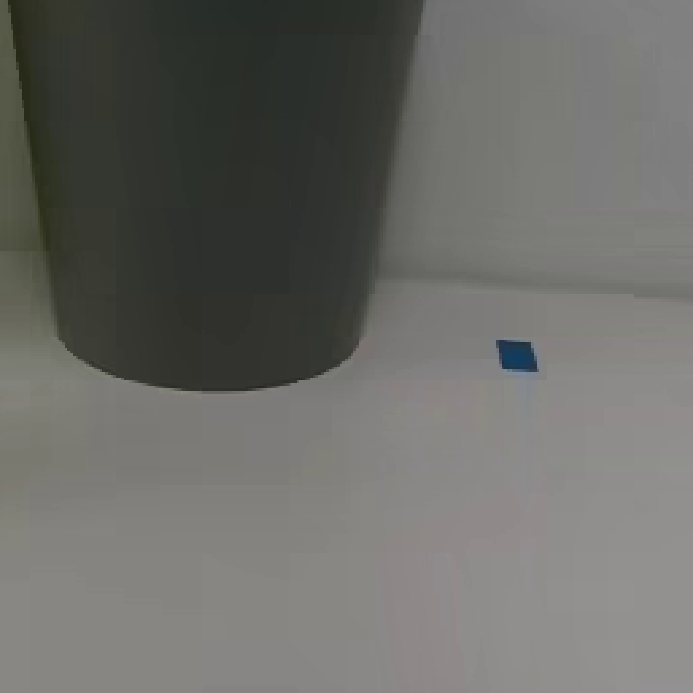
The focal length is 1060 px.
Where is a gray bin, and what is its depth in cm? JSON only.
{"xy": [211, 95], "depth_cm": 41.6}
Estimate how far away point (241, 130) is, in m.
0.43
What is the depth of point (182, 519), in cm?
39.2
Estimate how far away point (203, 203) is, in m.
0.44
